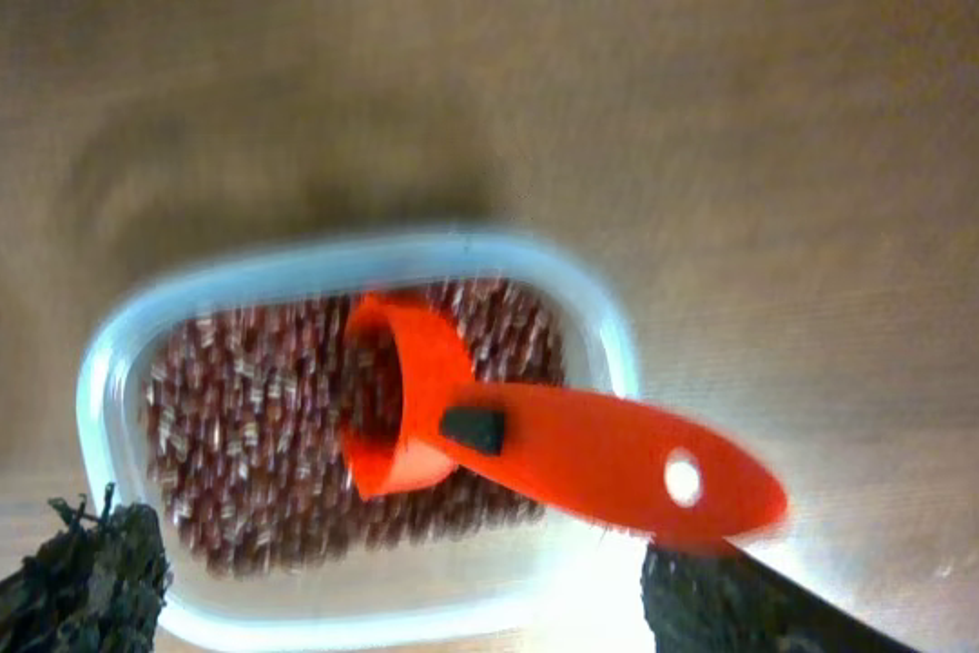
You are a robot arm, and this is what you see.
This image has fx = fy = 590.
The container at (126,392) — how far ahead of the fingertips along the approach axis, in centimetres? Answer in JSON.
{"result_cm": 7.6}
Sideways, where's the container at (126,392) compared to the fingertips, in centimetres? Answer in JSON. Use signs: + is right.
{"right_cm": -8.4}
